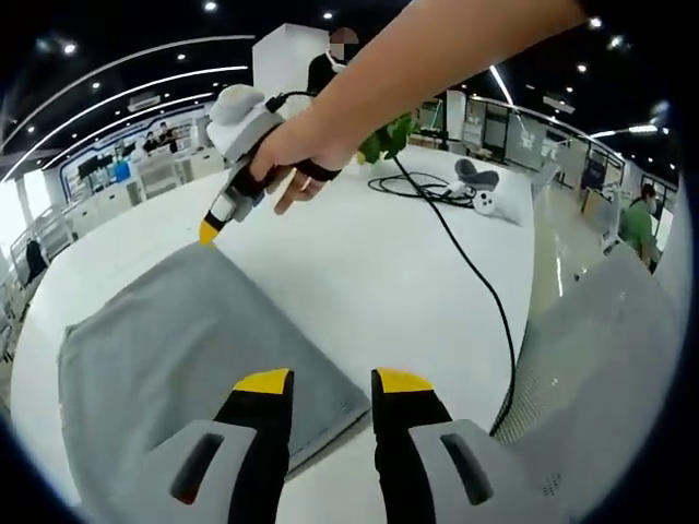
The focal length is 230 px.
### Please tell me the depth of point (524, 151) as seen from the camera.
Roughly 425.7 cm

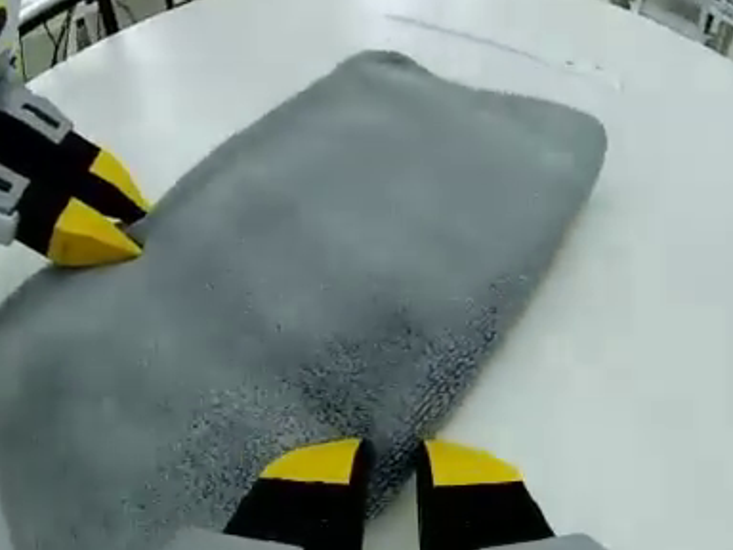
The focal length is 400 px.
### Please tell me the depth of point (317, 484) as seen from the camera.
Roughly 8.5 cm

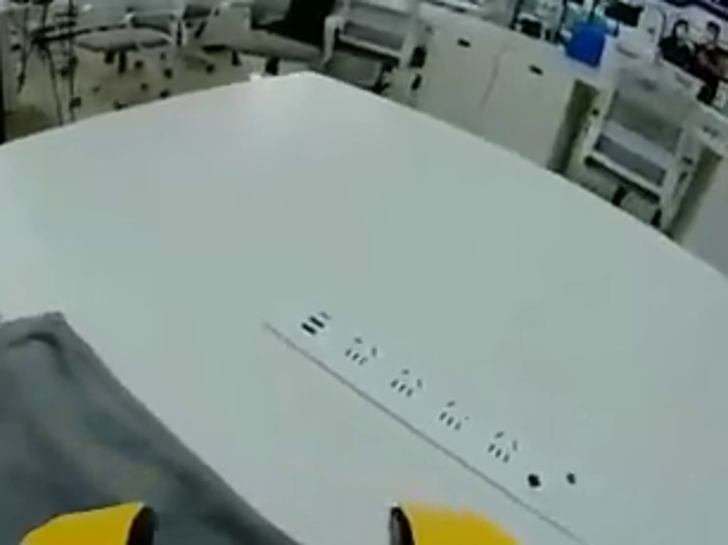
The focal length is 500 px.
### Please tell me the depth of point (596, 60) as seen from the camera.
Roughly 269.8 cm

